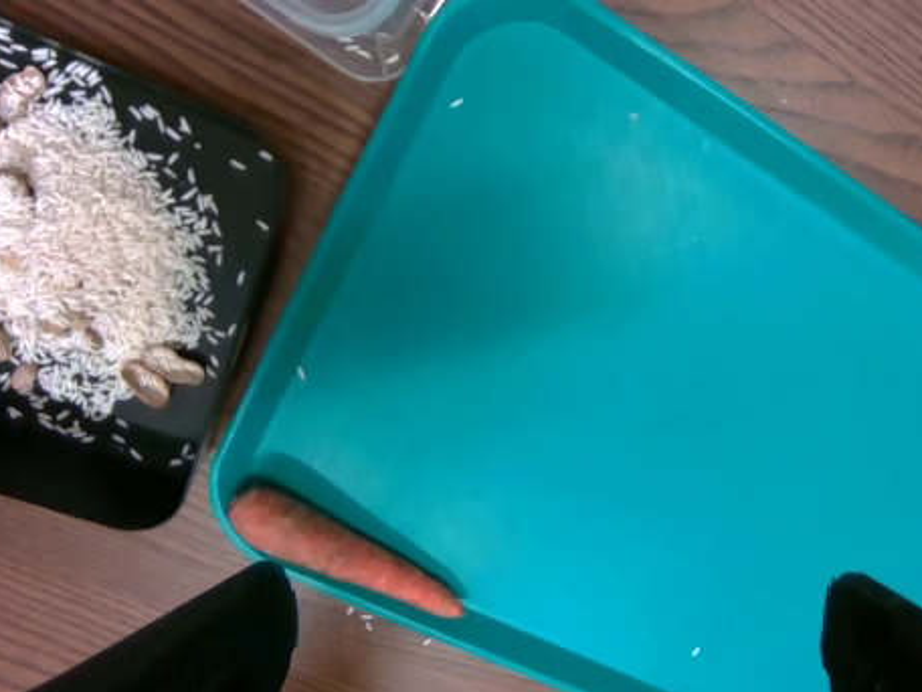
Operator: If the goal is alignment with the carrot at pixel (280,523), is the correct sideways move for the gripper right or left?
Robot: Left.
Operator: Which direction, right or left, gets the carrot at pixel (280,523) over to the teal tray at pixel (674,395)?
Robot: Right.
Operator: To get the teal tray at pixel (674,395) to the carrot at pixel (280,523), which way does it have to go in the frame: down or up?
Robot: Down.
